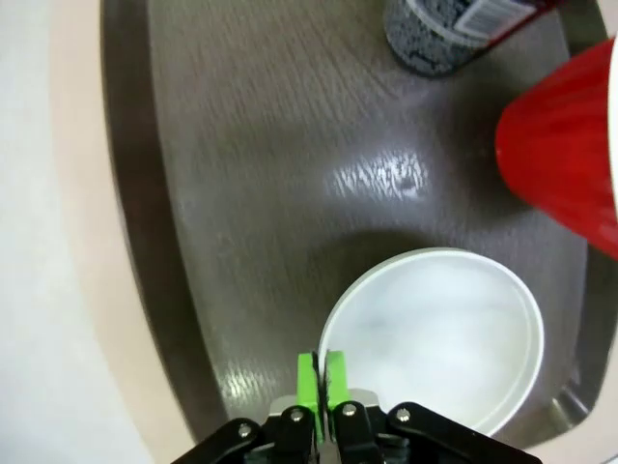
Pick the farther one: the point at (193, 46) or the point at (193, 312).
The point at (193, 312).
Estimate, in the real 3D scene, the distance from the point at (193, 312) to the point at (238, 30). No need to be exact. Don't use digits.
One hundred fifty-four millimetres.
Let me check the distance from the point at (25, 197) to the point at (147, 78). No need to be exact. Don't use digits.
One hundred twenty-one millimetres.
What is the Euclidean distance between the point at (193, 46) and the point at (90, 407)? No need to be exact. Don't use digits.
Two hundred sixty-four millimetres.
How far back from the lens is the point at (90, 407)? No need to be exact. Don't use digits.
Two hundred fourteen millimetres.
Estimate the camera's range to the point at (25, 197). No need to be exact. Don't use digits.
One hundred eighty millimetres.
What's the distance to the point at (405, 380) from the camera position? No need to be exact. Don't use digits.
One hundred sixty millimetres.
